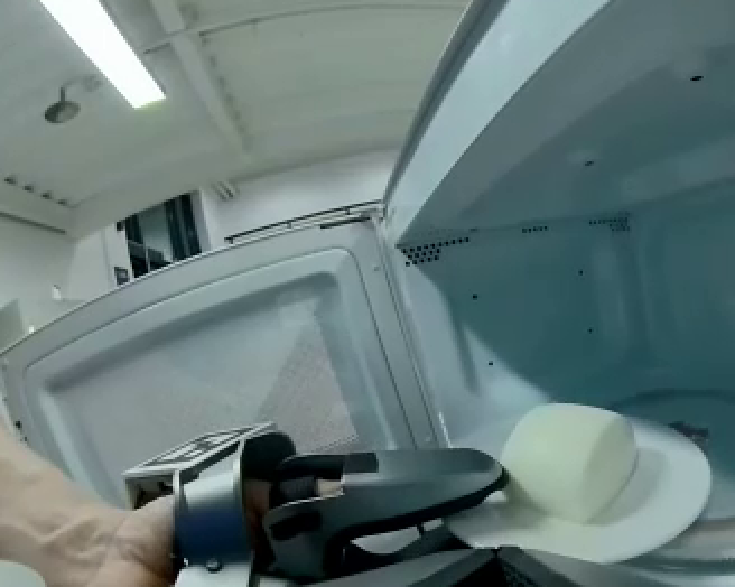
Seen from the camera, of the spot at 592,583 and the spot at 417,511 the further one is the spot at 417,511.
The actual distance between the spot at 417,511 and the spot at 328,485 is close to 3.8cm.
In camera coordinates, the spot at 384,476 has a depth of 12.0cm.
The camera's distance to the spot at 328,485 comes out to 12.7cm.
